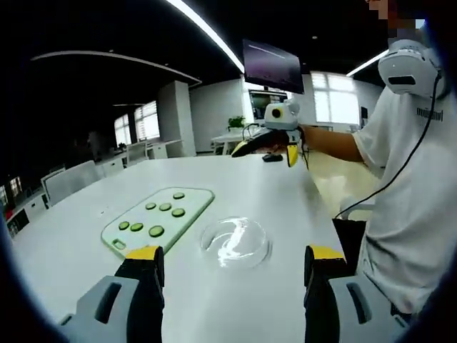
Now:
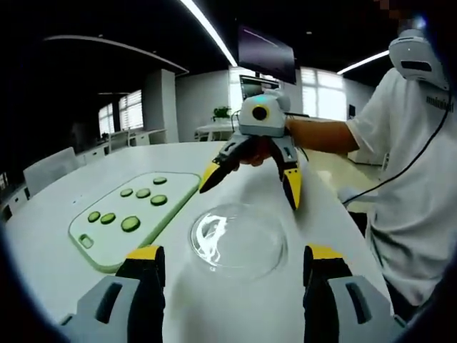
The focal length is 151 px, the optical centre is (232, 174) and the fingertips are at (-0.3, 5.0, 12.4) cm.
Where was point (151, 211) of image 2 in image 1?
[172, 222]
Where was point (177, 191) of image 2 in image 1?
[193, 205]
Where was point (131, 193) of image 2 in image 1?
[155, 206]
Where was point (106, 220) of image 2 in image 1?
[135, 228]
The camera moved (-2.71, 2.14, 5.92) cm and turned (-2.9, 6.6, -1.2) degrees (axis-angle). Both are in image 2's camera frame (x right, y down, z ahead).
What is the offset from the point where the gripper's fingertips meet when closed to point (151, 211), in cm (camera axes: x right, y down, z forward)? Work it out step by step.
Same point in image 1: (172, 222)
Lens distortion: too large to triangulate
Depth ≈ 20.6 cm
Right of the camera ≈ -12.8 cm
Down from the camera ≈ 5.9 cm
Offset = (right, down, depth) − fingertips = (-12.8, 5.9, 20.6) − (-0.3, 5.0, 12.4) = (-12.5, 0.9, 8.2) cm
Between the fingers? no
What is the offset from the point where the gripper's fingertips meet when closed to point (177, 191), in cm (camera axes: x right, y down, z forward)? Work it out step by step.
Same point in image 1: (193, 205)
Lens distortion: small
Corrected for the turn = (193, 205) rotated by (2.9, -6.6, 1.2) degrees = (174, 197)
Shift in y = 197 − 191 = 6 px, too small to triangulate
Depth ≈ 26.9 cm
Right of the camera ≈ -10.4 cm
Down from the camera ≈ 3.3 cm
Offset = (right, down, depth) − fingertips = (-10.4, 3.3, 26.9) − (-0.3, 5.0, 12.4) = (-10.1, -1.7, 14.5) cm
Between the fingers? no
